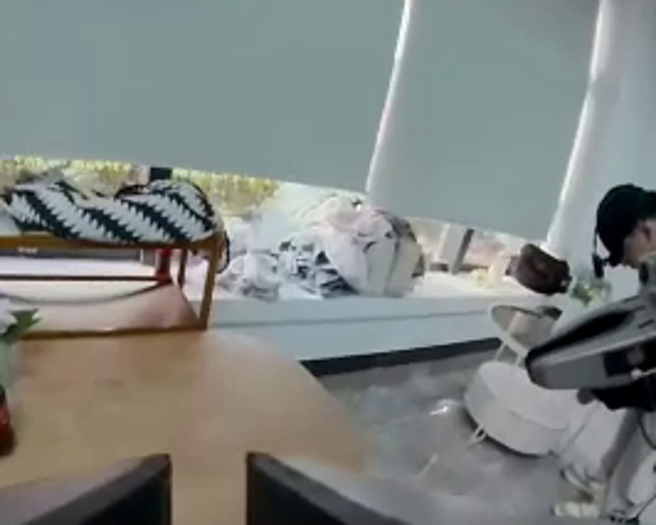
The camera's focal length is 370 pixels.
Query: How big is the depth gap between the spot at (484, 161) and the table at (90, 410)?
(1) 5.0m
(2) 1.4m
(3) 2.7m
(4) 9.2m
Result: 2
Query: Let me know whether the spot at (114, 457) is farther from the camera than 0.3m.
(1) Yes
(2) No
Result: 1
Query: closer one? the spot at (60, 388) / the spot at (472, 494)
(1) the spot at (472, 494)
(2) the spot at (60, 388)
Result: 2
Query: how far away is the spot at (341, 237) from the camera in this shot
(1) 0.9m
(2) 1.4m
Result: 2
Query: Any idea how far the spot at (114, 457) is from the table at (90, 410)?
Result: 0.1m
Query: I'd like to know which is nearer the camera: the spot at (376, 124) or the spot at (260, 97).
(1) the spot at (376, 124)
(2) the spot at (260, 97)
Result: 2
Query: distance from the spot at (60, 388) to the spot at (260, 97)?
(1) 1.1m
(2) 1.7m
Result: 1
